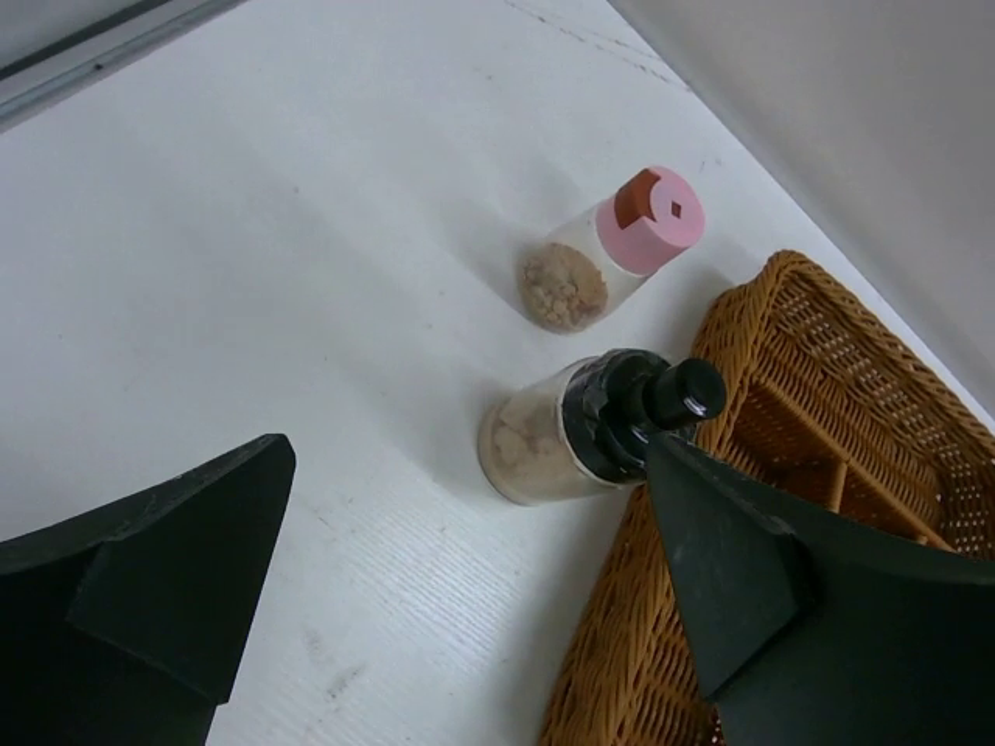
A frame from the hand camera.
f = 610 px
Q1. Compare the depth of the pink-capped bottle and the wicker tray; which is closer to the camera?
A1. the pink-capped bottle

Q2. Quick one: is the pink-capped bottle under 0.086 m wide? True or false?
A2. true

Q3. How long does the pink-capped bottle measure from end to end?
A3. approx. 0.116 m

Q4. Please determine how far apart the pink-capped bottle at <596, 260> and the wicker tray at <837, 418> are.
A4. approx. 0.279 m

